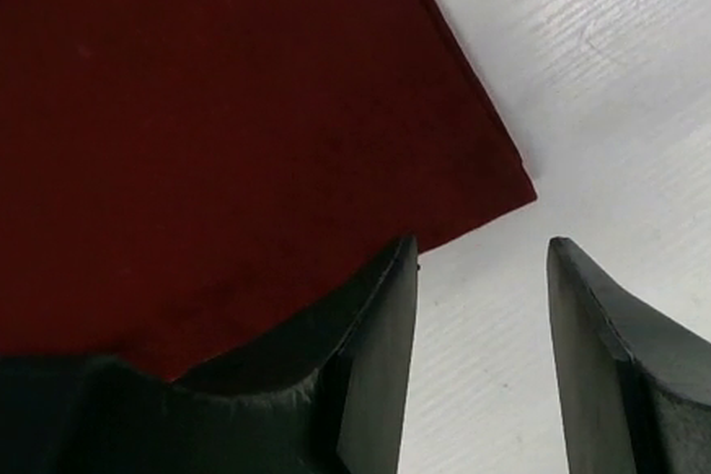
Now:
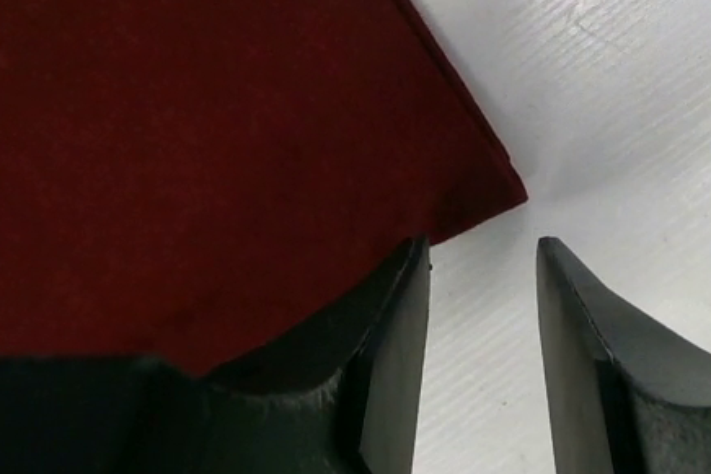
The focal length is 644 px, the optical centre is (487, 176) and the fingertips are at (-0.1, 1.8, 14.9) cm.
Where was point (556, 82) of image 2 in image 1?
[567, 92]
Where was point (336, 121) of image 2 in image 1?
[371, 120]
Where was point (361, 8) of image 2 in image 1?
[401, 20]
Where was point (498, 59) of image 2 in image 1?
[517, 70]
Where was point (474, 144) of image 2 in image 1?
[491, 146]
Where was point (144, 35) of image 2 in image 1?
[212, 36]
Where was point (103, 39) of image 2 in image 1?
[176, 38]
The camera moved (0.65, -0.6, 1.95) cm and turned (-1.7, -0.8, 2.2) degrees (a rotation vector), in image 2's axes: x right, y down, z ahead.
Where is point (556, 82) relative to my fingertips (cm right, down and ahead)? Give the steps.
Match in image 1: (567, 92)
Lens distortion: small
With the camera's turn undone = (567, 92) rotated by (1.7, 0.8, -2.2) degrees = (573, 69)
Shift in x = 573 - 556 = 17 px
Pixels from centre = 573 - 487 = 86 px
Depth = (focal length * move right - pixels from centre * move ahead) / shift = (644 * 0.65 - 86 * 1.95) / 17 = (418.6 - 167.7) / 17 = 250.9 / 17 = 14.8 cm
Right of the camera = (x - centre x) * depth / focal length = (556 - 487) * 14.8 / 644 = 1.6 cm
Down from the camera = (y - centre y) * depth / focal length = (82 - 176) * 14.8 / 644 = -2.2 cm
Offset = (right, down, depth) - fingertips = (1.6, -2.2, 14.8) - (-0.1, 1.8, 14.9) = (1.7, -4.0, -0.1) cm
Between the fingers? no
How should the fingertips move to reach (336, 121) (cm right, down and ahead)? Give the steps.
Match in image 1: (371, 120)
Lens distortion: small
With the camera's turn undone = (371, 120) rotated by (1.7, 0.8, -2.2) degrees = (378, 105)
Shift in x = 378 - 336 = 42 px
Pixels from centre = 378 - 487 = -109 px
Depth = (focal length * move right - pixels from centre * move ahead) / shift = (644 * 0.65 - (-109) * 1.95) / 42 = (418.6 - (-212.55)) / 42 = 631.15 / 42 = 15.0 cm
Right of the camera = (x - centre x) * depth / focal length = (336 - 487) * 15.0 / 644 = -3.5 cm
Down from the camera = (y - centre y) * depth / focal length = (121 - 176) * 15.0 / 644 = -1.3 cm
Offset = (right, down, depth) - fingertips = (-3.5, -1.3, 15.0) - (-0.1, 1.8, 14.9) = (-3.4, -3.1, 0.1) cm
Between the fingers? no
